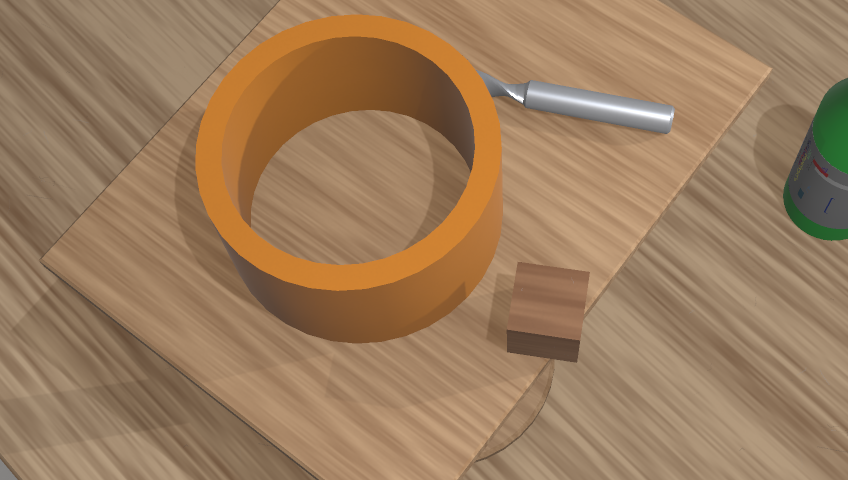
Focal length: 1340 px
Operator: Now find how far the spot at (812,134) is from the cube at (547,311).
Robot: about 0.254 m
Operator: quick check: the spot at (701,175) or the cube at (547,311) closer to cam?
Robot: the cube at (547,311)
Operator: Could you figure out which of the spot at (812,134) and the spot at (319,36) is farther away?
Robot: the spot at (812,134)
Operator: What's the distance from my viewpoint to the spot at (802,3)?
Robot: about 0.714 m
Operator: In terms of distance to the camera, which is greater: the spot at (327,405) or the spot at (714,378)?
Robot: the spot at (714,378)
